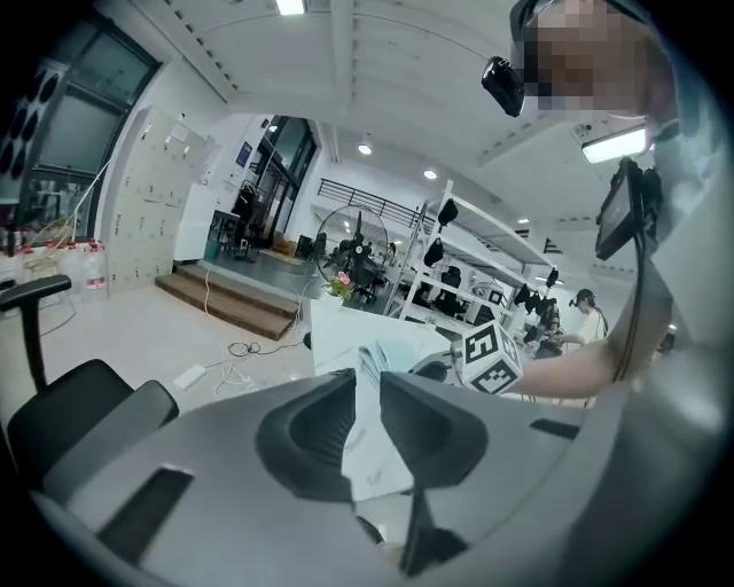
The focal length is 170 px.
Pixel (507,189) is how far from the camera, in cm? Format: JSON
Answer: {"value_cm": 195.6}
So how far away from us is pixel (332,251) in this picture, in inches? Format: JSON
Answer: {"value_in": 60.0}
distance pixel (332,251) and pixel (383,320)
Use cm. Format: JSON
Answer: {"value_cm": 94.1}
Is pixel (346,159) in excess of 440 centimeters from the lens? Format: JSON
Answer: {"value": true}
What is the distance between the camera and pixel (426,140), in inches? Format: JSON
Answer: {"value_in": 70.6}
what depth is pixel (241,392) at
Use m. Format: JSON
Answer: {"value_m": 0.840}
